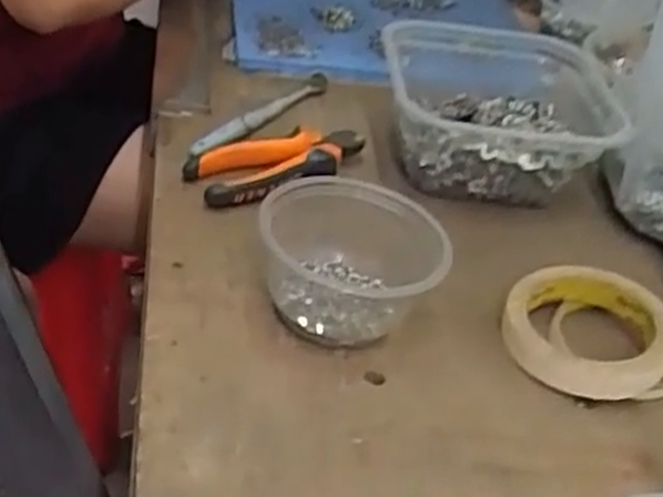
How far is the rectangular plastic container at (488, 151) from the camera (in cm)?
71.5
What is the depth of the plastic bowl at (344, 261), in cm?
55.3
